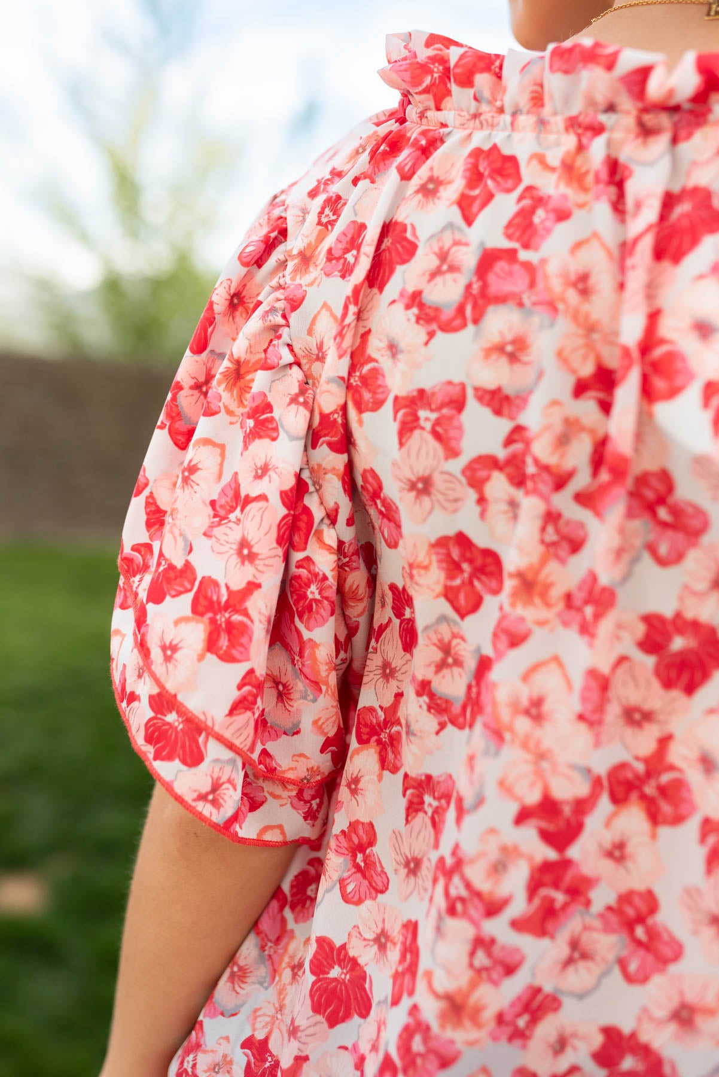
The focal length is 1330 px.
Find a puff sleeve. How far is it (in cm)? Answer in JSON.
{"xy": [235, 574], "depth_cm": 56.6}
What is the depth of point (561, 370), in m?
0.507
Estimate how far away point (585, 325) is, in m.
0.505
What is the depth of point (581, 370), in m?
0.508
